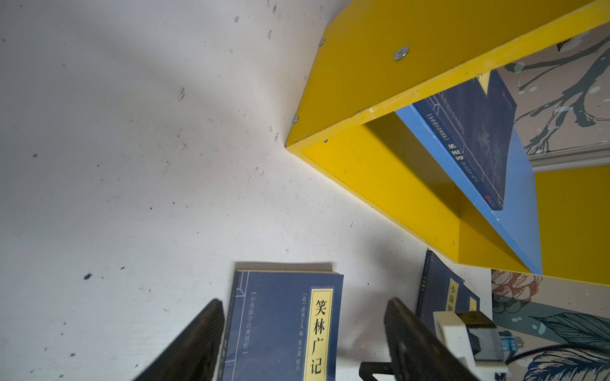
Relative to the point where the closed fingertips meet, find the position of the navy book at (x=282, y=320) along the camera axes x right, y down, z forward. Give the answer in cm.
(-2.0, 7.6, 12.1)
